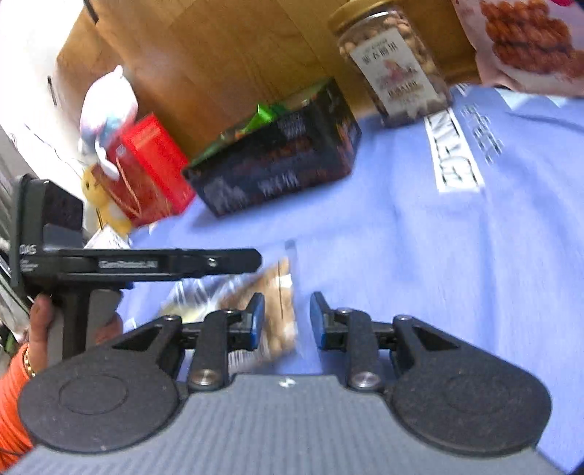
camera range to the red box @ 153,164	17.9 in
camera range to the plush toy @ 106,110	14.8 in
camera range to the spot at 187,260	6.1 in
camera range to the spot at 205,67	15.2 in
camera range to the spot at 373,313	5.1 in
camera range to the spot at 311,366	5.1 in
